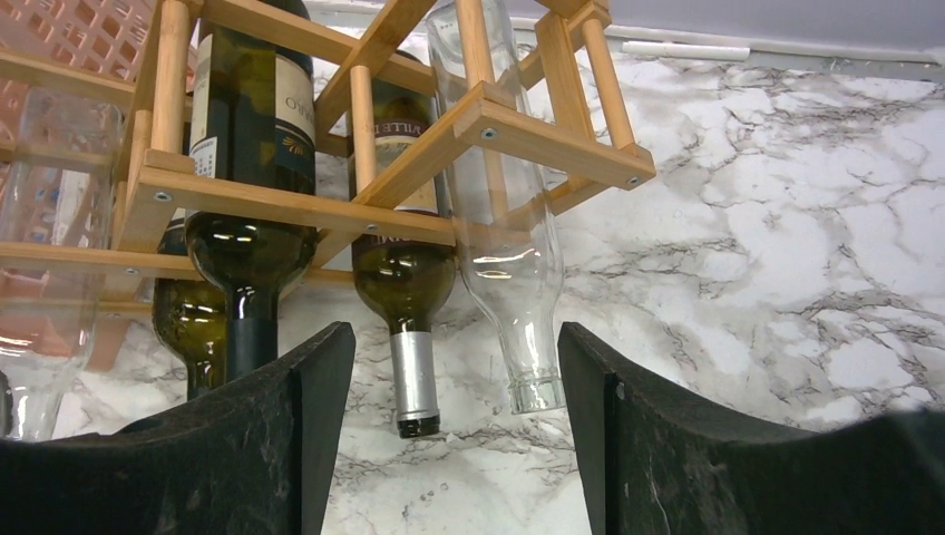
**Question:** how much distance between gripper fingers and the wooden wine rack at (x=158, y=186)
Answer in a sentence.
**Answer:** The gap from the gripper tips to the wooden wine rack is around 16.0 cm.

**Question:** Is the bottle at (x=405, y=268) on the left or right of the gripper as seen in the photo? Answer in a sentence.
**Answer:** Measured against the claw, the bottle at (x=405, y=268) lies left.

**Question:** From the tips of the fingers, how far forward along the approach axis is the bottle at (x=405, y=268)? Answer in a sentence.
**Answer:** The along-axis distance from the fingertips to the bottle at (x=405, y=268) works out to 12.9 cm.

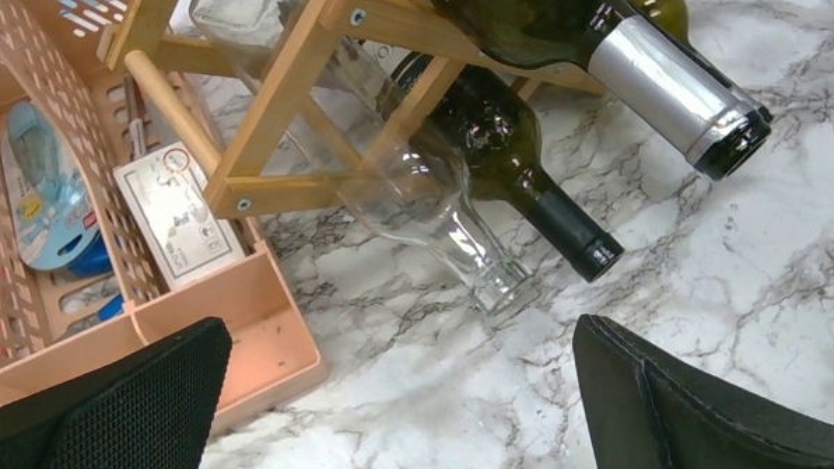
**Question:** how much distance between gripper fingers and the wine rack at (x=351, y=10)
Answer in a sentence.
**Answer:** The gap from the gripper tips to the wine rack at (x=351, y=10) is around 14.9 cm.

